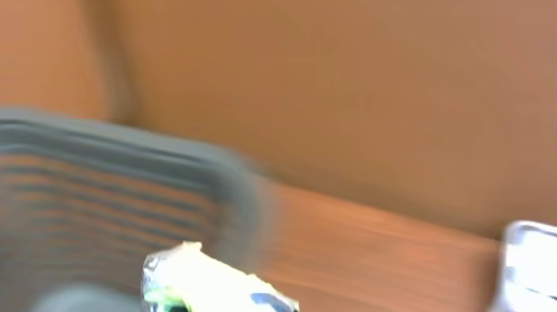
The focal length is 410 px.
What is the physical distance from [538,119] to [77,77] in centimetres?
64.8

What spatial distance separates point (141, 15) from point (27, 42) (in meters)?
0.165

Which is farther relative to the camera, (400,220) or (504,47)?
(400,220)

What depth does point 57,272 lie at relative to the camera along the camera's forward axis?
45.4cm

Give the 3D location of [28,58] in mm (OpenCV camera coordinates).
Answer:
(-348, -137, 545)

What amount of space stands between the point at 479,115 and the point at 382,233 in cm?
21.2

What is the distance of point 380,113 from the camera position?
577 mm

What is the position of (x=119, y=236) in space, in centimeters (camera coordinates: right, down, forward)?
(-16.2, 8.2, 39.8)

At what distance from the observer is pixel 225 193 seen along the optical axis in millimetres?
304

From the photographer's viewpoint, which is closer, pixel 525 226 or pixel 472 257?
pixel 525 226

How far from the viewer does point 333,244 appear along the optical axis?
613mm

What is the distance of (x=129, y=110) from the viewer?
0.753 meters

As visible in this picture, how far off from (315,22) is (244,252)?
1.175 feet

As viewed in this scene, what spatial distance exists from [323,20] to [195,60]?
0.210 m

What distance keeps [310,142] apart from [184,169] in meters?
0.357

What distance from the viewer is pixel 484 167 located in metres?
0.573

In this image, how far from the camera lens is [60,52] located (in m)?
0.604

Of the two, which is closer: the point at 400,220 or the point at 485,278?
the point at 485,278

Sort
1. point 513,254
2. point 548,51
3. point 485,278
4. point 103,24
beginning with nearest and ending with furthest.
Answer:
point 548,51 → point 513,254 → point 485,278 → point 103,24

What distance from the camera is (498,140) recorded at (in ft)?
1.779

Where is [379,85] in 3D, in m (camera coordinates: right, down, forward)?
(0.126, -0.089, 0.551)

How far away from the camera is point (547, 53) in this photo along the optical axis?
46.4cm

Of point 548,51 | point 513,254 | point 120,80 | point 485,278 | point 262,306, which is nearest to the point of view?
point 262,306
